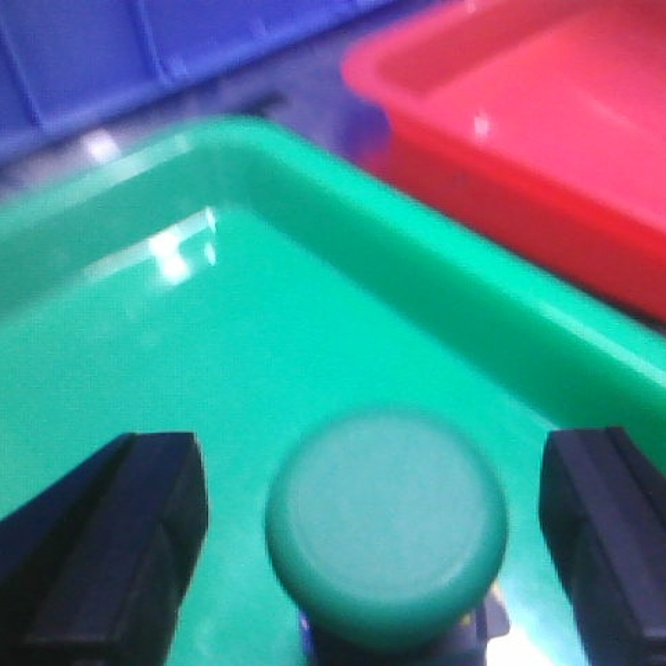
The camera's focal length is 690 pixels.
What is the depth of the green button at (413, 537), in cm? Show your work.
True span ≈ 3.9 cm
Opposite edges: (265, 537), (507, 537)
Span in the image = 507 − 265 = 242 px
Depth = focal length × true span ÷ span in the image = 690 × 3.9 ÷ 242 = 11.1 cm
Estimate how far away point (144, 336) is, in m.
0.249
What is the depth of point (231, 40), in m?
0.403
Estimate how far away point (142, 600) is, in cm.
8.0
